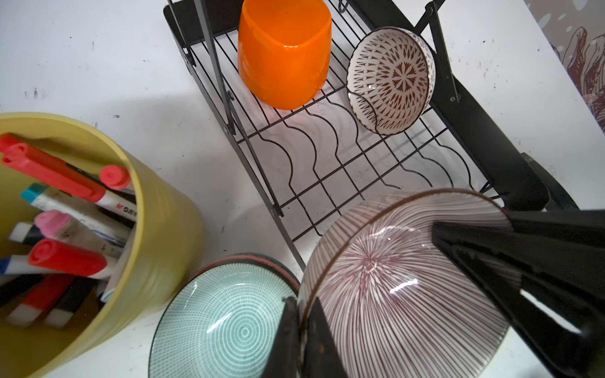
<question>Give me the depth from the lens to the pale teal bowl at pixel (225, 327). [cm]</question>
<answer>19.1 cm</answer>
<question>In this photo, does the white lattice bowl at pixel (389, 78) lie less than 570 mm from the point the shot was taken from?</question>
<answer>yep</answer>
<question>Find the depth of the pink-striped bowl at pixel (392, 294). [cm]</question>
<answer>13.9 cm</answer>
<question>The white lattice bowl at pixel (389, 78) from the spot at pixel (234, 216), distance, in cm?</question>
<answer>25.6 cm</answer>
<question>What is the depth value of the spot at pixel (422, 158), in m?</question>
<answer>0.308 m</answer>
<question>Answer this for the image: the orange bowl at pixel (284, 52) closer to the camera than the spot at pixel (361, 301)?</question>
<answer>nope</answer>
